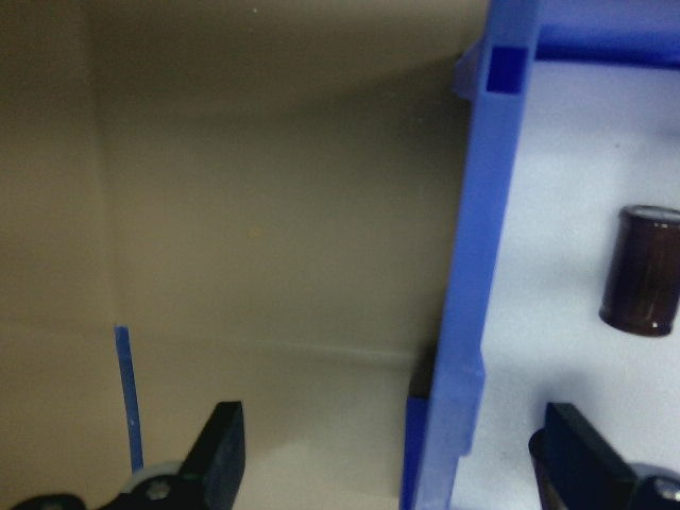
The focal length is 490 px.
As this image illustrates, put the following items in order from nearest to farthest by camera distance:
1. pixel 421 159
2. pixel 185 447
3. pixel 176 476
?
1. pixel 176 476
2. pixel 421 159
3. pixel 185 447

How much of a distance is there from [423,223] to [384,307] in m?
0.055

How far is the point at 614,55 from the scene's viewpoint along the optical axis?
0.692ft

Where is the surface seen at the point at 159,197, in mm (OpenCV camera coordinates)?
(-108, -34, 289)

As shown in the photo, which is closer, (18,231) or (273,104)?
(273,104)

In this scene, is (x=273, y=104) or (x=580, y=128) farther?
(x=273, y=104)

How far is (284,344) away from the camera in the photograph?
30.4 cm

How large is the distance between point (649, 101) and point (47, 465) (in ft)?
1.487

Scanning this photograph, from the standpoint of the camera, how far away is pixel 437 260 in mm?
272

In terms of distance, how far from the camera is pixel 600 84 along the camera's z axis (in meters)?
0.220

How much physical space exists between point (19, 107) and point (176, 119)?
9.8 cm

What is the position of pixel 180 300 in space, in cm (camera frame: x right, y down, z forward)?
(-10.3, 2.8, 30.7)

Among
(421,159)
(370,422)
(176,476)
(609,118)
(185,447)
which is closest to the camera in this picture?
(176,476)

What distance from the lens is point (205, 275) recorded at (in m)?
0.299

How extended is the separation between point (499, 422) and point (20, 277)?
0.313 m

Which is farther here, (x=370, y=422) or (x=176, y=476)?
(x=370, y=422)

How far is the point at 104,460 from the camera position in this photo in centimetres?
35.9

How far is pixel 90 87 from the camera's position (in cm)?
27.6

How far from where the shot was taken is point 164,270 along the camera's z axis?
0.303 meters

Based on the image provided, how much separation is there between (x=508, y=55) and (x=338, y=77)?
15.0 centimetres

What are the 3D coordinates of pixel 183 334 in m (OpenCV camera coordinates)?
(-0.103, 0.050, 0.314)

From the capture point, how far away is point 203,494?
0.352ft

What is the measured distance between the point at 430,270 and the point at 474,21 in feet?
0.417
